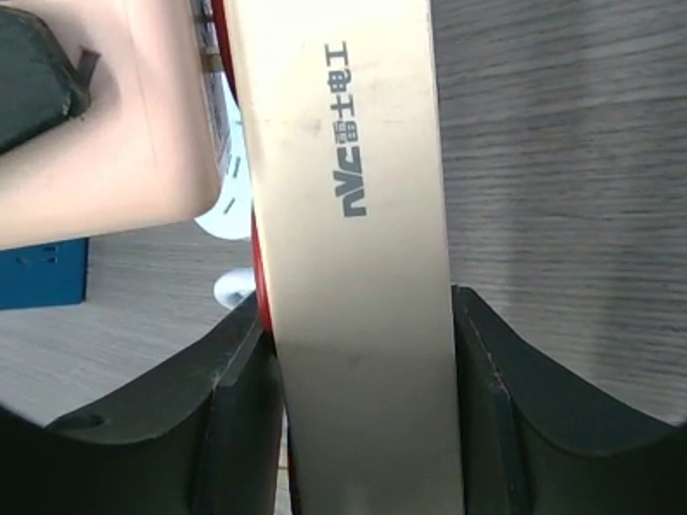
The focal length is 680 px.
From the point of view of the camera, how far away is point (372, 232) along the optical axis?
10.1cm

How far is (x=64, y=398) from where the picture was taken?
442 mm

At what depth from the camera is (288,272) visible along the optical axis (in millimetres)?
103

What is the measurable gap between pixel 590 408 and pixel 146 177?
6.4 centimetres

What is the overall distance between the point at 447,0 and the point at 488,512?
174mm

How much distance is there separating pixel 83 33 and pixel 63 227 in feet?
0.09

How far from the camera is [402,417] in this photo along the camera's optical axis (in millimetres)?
110

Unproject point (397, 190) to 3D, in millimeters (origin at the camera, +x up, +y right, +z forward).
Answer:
(10, 8, 98)

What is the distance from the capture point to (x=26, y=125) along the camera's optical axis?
0.264 feet

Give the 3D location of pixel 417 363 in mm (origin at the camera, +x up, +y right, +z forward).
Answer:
(-17, 12, 107)

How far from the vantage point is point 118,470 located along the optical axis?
53mm

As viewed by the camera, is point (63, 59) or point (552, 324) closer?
point (63, 59)

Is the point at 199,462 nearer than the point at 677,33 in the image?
Yes

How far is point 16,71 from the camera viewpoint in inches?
3.09

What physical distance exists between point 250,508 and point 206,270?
233 mm

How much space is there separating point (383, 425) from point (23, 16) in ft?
0.25

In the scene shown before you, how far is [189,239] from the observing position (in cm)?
33.4

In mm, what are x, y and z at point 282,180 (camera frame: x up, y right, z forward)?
(11, -9, 98)

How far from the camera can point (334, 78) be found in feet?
0.31

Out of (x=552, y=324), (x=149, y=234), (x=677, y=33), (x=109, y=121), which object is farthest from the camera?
(x=149, y=234)

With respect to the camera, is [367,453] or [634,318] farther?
[634,318]

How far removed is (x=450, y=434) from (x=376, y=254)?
0.03 meters

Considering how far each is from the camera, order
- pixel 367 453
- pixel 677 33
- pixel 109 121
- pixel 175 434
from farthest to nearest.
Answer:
pixel 677 33 → pixel 367 453 → pixel 109 121 → pixel 175 434
